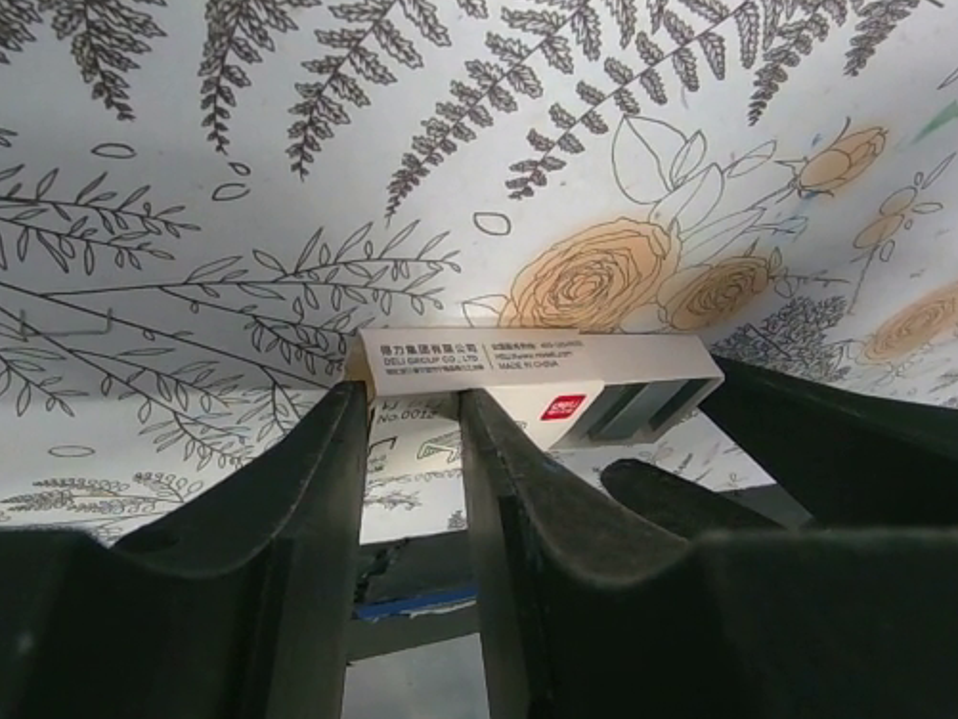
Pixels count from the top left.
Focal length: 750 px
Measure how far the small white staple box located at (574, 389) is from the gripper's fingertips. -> 36 mm, roughly.
